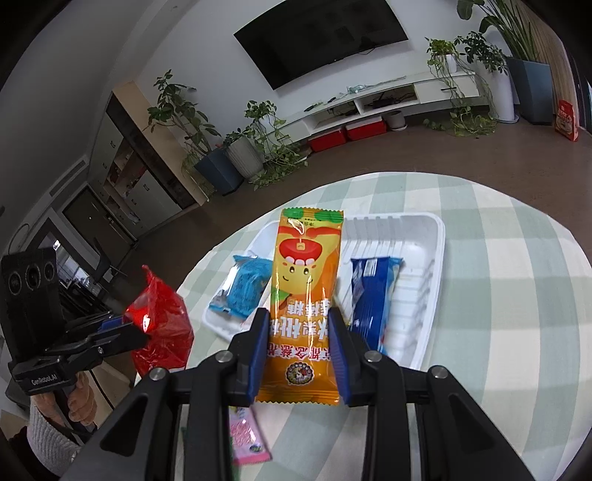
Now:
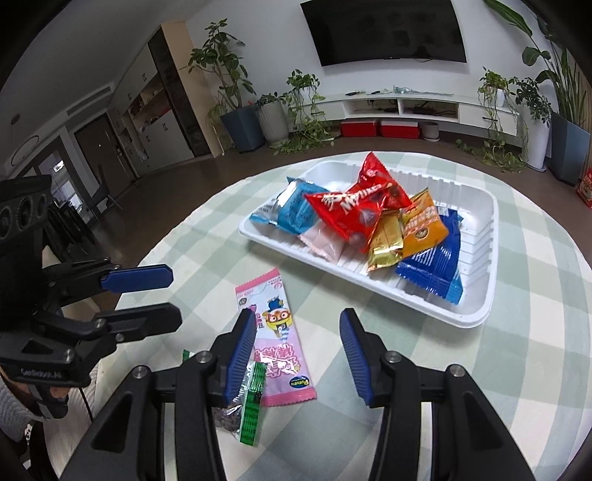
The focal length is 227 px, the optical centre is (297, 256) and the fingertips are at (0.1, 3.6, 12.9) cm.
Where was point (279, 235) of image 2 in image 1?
[236, 319]
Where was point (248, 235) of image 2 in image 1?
[209, 326]
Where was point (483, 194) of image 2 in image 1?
[427, 220]
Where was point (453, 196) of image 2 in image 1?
[395, 230]
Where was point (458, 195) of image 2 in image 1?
[400, 228]
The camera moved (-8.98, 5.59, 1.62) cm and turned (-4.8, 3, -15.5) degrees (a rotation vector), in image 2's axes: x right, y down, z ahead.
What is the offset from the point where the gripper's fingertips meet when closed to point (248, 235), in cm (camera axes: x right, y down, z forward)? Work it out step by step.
Match in image 1: (209, 326)
Lens distortion: too large to triangulate
Depth by eye ≈ 25.2 cm
Right of the camera = (x − centre x) × depth ÷ focal length = (248 − 297) × 25.2 ÷ 227 = -5.4 cm
Down from the camera = (y − centre y) × depth ÷ focal length = (235 − 256) × 25.2 ÷ 227 = -2.3 cm
From the fingertips = (right, down, depth) − fingertips = (-5.4, -2.3, 25.2) − (0.1, 3.6, 12.9) = (-5.5, -5.9, 12.3) cm
Between the fingers? no
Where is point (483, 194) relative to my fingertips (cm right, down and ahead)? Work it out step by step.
Match in image 1: (427, 220)
Lens distortion: too large to triangulate
Depth by eye ≈ 19.5 cm
Right of the camera ≈ 22.3 cm
Down from the camera ≈ -7.4 cm
From the fingertips = (right, down, depth) − fingertips = (22.3, -7.4, 19.5) − (0.1, 3.6, 12.9) = (22.2, -11.0, 6.6) cm
Between the fingers? no
